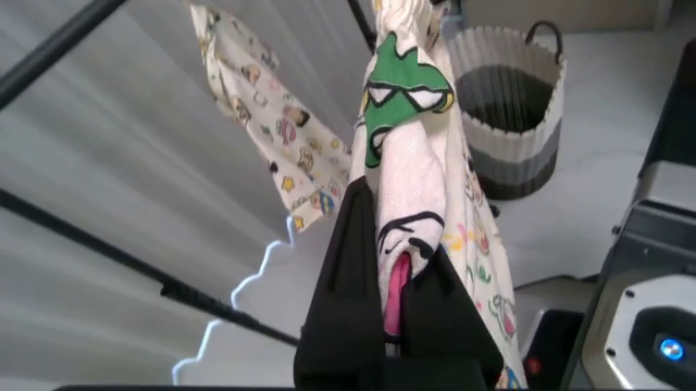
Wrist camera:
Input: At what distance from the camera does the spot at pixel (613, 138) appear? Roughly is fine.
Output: Close to 1.2 metres.
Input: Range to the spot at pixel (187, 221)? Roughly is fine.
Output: Approximately 1.3 metres.
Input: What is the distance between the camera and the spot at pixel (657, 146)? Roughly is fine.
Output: It's about 0.4 metres away.
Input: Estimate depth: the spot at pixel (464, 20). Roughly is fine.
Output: That's 1.8 metres.
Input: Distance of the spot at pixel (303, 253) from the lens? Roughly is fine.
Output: Estimated at 1.5 metres.
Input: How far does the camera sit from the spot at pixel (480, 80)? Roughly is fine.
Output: Estimated at 1.3 metres.
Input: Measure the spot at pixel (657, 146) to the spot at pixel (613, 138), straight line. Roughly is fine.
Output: It's about 1.0 metres.
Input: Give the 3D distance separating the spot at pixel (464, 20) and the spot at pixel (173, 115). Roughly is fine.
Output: About 1.5 metres, straight-line.
